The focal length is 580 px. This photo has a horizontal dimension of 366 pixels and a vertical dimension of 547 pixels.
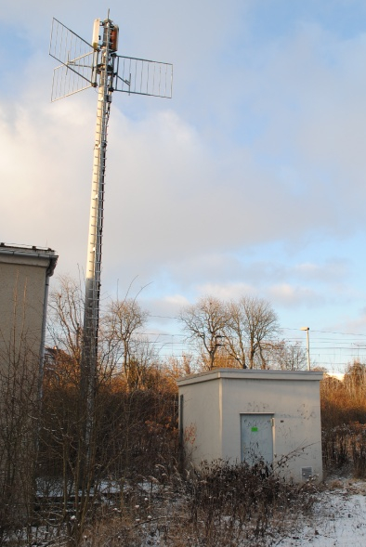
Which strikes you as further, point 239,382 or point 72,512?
point 239,382

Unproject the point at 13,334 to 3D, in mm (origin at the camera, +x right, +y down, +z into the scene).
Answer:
(-2978, 1083, 10190)

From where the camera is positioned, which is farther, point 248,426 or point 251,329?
point 251,329

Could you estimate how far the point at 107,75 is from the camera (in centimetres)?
1565

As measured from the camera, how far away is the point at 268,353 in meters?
44.8

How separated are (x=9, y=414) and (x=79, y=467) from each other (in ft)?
5.50

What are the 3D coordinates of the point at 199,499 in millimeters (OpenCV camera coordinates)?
(251, 3476, 8810)

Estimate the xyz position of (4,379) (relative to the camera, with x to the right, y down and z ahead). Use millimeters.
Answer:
(-2972, 1766, 9632)

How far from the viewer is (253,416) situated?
45.2 ft

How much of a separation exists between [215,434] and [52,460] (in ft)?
19.7

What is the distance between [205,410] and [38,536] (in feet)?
22.7

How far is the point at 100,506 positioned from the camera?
27.5 ft

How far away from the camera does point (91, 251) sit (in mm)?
13737

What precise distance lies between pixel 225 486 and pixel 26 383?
12.0 ft

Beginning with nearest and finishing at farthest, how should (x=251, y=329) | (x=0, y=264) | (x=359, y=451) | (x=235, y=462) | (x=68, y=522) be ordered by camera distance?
1. (x=68, y=522)
2. (x=0, y=264)
3. (x=235, y=462)
4. (x=359, y=451)
5. (x=251, y=329)

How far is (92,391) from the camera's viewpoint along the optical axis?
26.8ft

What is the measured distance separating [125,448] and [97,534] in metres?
1.29

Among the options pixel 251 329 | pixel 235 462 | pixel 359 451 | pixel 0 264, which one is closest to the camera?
pixel 0 264

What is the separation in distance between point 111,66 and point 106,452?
11246 millimetres

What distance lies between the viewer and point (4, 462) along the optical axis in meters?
9.43

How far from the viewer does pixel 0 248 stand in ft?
35.3

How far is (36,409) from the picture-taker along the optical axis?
8.54 meters

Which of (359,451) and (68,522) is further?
(359,451)
